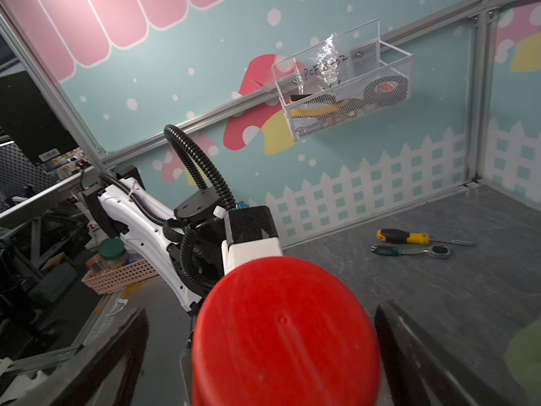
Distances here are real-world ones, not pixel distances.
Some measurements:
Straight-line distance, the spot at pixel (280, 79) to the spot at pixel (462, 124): 53.9cm.
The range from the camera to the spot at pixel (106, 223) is 38.5cm.
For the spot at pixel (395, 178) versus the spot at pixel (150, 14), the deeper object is the spot at pixel (395, 178).
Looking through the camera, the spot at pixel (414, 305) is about 47.2cm away.
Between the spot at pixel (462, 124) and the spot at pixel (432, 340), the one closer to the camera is the spot at pixel (432, 340).
